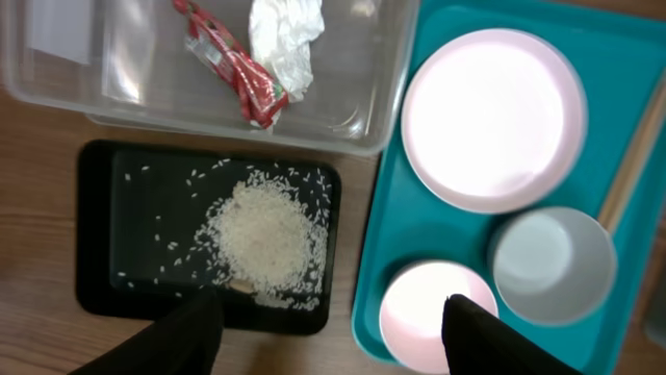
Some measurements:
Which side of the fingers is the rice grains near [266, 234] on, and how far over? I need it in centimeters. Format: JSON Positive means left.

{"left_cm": 7.5}

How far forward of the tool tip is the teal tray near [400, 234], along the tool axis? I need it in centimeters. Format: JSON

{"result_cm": 24.9}

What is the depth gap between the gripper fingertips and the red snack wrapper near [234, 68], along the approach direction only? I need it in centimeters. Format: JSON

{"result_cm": 25.6}

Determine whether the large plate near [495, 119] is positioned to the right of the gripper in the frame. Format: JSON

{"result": true}

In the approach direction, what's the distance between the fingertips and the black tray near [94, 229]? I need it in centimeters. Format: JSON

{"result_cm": 23.4}

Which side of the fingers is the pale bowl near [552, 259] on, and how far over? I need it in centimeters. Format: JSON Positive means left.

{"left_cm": -24.6}

